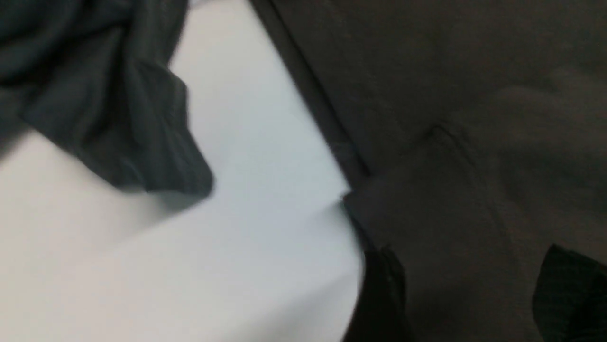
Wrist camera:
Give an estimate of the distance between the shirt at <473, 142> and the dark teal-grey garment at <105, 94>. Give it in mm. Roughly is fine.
157 mm
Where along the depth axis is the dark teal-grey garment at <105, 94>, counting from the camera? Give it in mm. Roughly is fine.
185 mm
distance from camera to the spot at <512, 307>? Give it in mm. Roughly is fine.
172 mm
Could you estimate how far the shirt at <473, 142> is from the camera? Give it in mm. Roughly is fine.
177 mm
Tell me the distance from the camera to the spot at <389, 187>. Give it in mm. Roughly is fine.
180 mm
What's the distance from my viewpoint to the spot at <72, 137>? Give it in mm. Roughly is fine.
188 mm
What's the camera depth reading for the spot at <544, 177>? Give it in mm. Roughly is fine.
173 mm
